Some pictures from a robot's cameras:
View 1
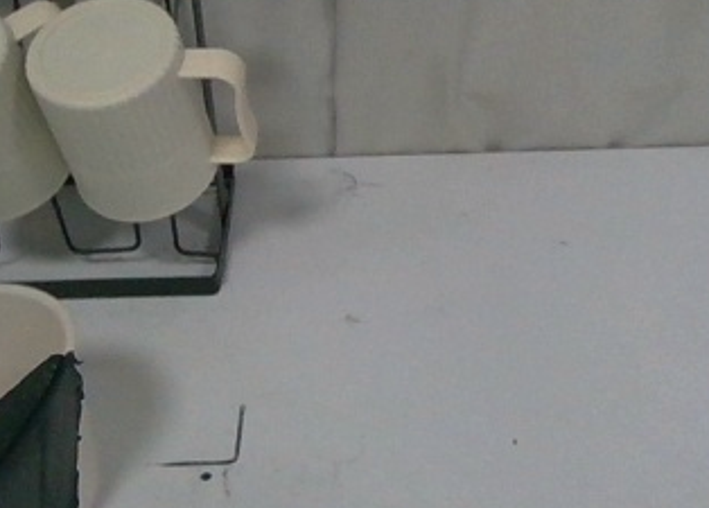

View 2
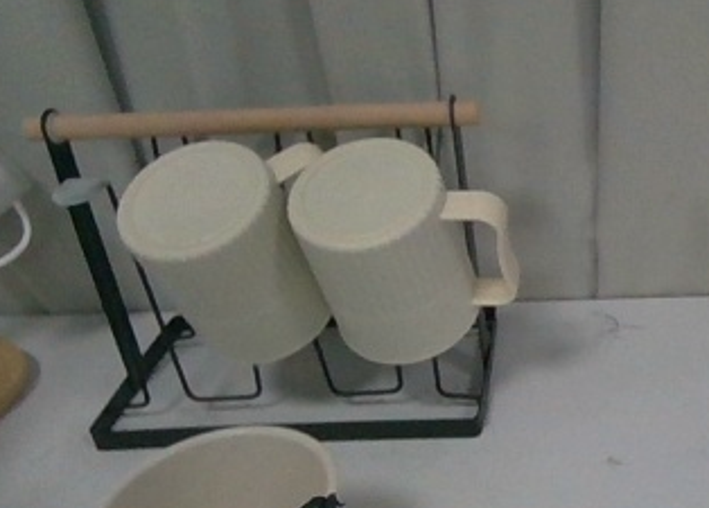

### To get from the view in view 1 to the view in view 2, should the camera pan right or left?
left

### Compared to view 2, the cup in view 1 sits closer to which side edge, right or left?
left

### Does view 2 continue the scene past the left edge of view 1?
yes

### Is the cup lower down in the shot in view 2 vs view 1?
yes

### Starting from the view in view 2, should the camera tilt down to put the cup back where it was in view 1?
yes

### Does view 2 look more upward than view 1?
yes

